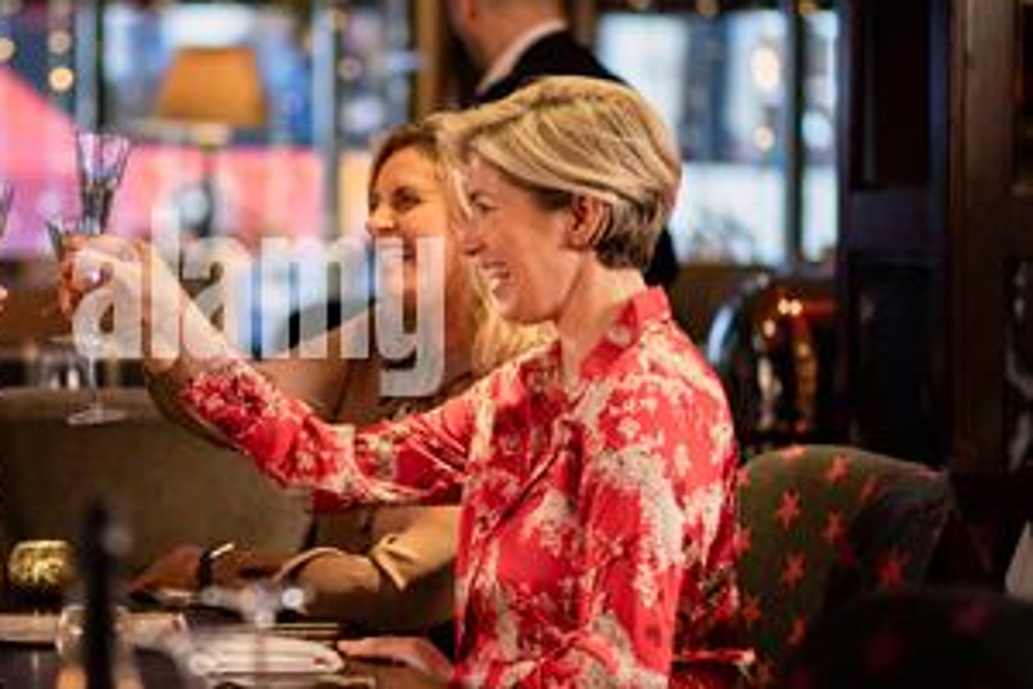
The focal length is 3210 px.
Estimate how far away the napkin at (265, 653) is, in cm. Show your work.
Edge pixels: (187, 656), (341, 656)
Real size ≈ 17.5 cm
Apparent size = 341 − 187 = 154 px
Distance from the camera = focal length × real size ÷ apparent size = 3210 × 17.5 ÷ 154 = 364.8 cm
